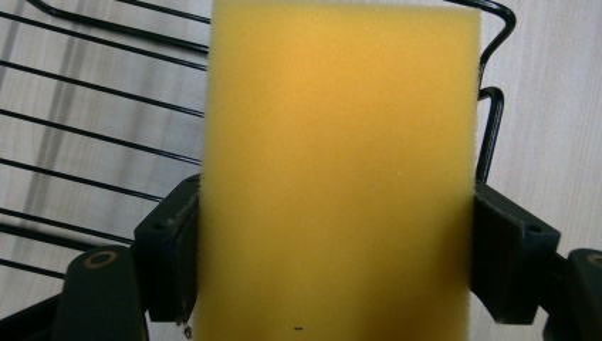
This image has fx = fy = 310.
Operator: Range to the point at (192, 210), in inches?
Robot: Depth: 3.0 inches.
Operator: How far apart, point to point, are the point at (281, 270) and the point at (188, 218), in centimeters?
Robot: That's roughly 2.6 centimeters.
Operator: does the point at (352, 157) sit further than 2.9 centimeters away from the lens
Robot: yes
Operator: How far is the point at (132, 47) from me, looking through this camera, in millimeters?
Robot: Approximately 145 millimeters.
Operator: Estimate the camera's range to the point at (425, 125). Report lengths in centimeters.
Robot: The point at (425, 125) sits about 7.0 centimeters away.
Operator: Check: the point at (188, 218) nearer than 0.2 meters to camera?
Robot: yes
